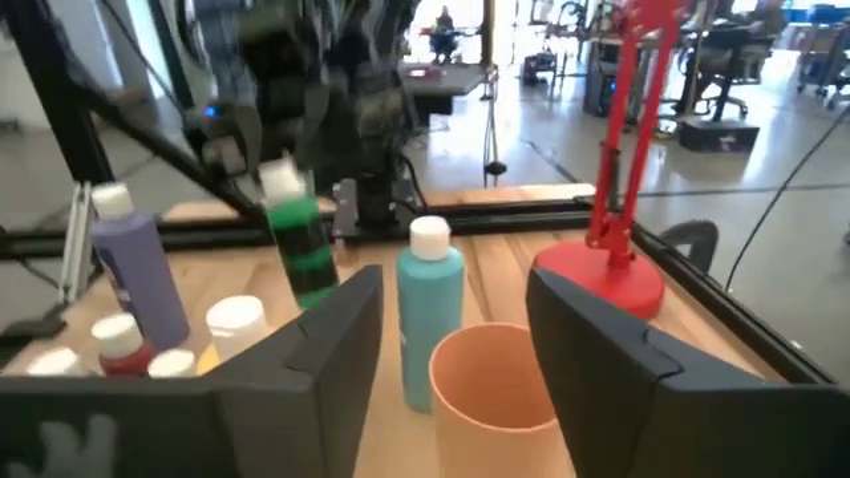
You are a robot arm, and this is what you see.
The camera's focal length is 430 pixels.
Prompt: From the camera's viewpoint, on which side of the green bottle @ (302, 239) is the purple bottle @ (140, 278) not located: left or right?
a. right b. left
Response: a

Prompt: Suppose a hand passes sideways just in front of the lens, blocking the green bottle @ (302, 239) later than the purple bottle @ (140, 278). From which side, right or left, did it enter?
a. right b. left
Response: b

